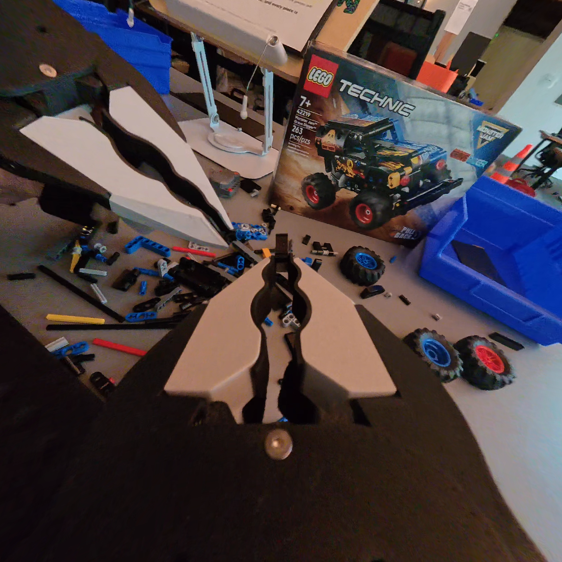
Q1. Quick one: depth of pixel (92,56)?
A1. Approximately 4.9 inches.

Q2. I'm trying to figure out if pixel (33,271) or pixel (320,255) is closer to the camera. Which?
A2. Pixel (33,271).

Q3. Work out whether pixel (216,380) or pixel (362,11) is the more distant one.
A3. Pixel (362,11).

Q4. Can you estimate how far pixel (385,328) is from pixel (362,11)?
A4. Approximately 17.0 inches.

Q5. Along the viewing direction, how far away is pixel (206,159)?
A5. Approximately 16.7 inches.

